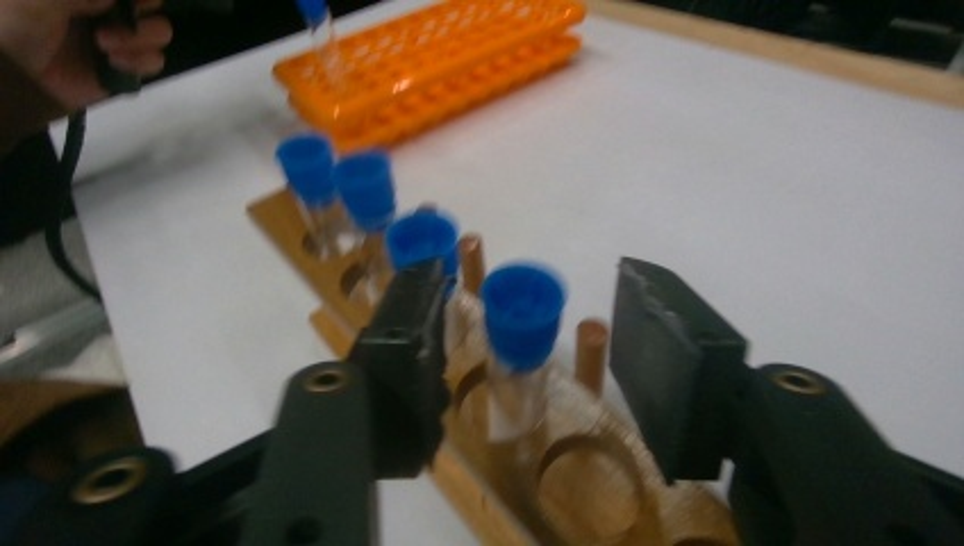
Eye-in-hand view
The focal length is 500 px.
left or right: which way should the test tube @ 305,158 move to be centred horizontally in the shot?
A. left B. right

B.

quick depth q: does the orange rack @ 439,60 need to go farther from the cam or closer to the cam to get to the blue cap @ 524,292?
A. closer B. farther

A.

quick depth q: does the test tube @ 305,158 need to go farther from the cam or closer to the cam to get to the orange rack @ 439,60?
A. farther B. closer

A.

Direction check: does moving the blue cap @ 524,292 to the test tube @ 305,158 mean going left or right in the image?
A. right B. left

B.

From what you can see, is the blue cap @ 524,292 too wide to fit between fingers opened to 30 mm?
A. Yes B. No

B.

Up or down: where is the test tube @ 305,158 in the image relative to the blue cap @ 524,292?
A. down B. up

B.

